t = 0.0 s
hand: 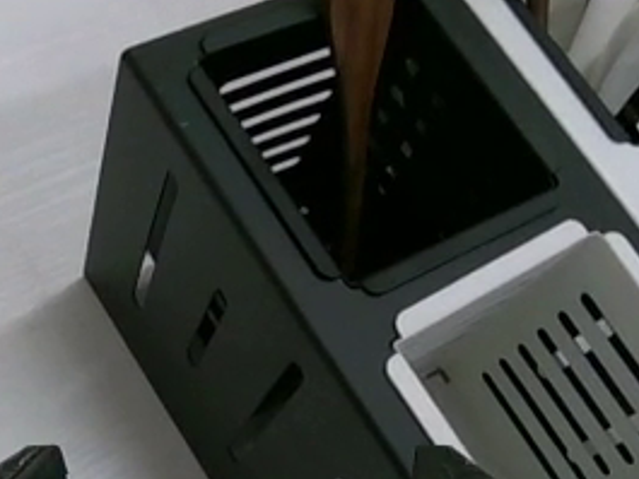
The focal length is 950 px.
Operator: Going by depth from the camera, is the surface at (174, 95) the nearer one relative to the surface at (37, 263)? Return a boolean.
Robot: True
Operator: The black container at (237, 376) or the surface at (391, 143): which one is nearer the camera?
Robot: black container at (237, 376)
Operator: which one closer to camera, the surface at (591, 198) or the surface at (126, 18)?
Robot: surface at (591, 198)
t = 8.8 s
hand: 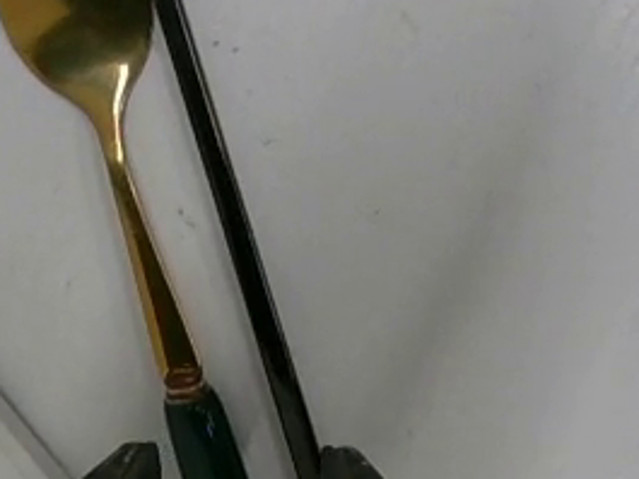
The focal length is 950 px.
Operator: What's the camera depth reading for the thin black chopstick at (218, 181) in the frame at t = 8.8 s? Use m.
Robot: 0.161
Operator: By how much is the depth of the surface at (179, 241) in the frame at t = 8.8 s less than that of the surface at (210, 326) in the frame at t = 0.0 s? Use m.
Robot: 0.108
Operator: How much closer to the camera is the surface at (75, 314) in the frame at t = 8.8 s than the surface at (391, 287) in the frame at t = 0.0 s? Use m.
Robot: 0.070
